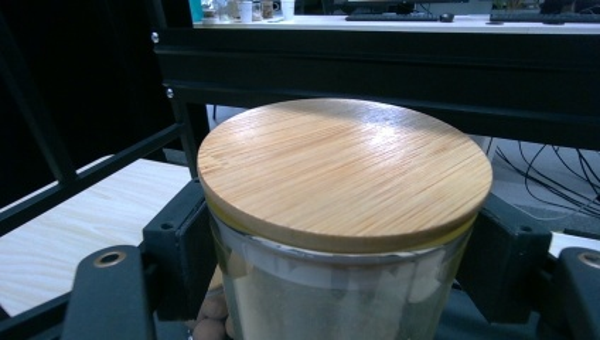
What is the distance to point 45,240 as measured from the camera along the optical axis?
14.63 inches

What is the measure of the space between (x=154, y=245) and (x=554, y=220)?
1694mm

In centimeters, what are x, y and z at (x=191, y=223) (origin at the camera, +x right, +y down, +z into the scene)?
(-2.5, 1.2, 7.2)

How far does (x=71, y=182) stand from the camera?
0.222 metres

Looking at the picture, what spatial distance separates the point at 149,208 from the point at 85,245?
0.084 meters

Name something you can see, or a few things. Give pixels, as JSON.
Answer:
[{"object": "lid", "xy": [344, 170]}]

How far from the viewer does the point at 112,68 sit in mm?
1304

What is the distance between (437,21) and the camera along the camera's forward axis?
4.474 ft

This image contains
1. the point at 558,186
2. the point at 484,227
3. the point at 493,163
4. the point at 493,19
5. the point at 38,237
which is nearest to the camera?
the point at 484,227

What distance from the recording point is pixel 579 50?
0.167m

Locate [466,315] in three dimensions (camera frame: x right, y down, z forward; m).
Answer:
(0.142, 0.124, 0.261)

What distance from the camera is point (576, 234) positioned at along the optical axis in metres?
1.236

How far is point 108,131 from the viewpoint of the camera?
133.7 centimetres

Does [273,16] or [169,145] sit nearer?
[169,145]

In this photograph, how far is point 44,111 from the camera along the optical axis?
19.9 centimetres

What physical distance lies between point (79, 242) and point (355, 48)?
379 millimetres

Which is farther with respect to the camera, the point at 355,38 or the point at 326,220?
the point at 355,38

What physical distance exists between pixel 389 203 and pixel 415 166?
0.051ft
